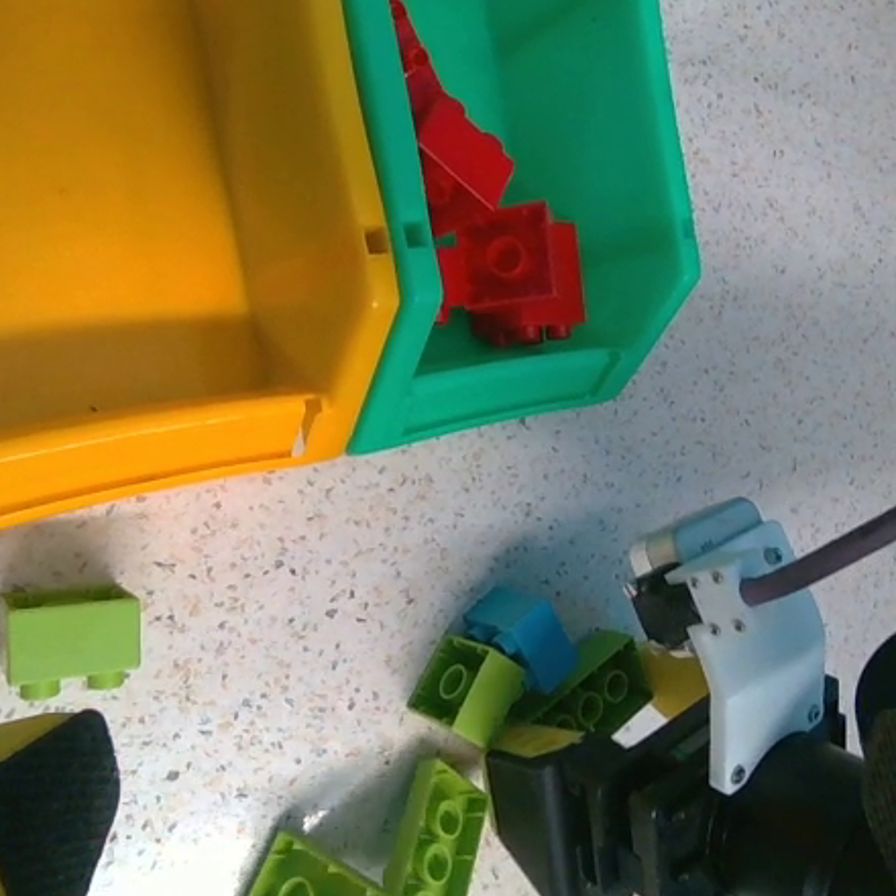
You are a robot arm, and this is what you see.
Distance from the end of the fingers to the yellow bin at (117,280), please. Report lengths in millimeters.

203 mm

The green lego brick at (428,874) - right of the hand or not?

no

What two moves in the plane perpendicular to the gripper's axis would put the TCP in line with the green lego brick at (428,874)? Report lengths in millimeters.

21 mm to the left, 176 mm down

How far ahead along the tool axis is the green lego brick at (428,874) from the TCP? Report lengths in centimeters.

11.1 cm

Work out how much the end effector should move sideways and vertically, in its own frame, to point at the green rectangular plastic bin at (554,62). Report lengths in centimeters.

2.2 cm to the right, 7.4 cm up

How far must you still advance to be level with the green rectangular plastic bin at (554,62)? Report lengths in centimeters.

26.4 cm

